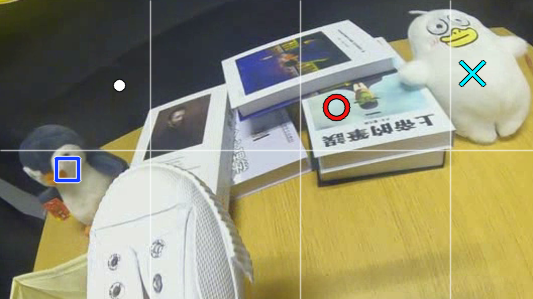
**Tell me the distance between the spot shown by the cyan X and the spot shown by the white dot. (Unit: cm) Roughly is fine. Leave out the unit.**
70

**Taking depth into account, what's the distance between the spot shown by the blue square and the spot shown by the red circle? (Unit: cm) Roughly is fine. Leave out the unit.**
39

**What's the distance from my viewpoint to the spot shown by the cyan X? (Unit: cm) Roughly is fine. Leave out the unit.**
34

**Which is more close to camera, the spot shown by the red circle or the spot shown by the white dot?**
spot shown by the red circle

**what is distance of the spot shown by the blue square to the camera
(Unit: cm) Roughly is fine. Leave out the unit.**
43

